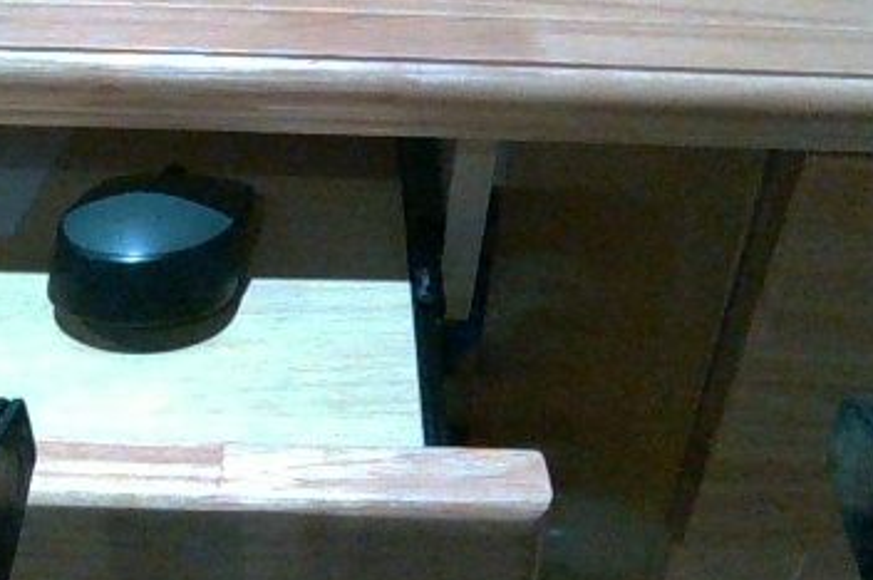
How should I move, left or right, to get my gripper in line with the mouse seen at (157, 256)?
=> left
Tool tip moves 8 centimetres along its heading. Still short of the mouse seen at (157, 256) afterwards? (yes/no)
=> yes
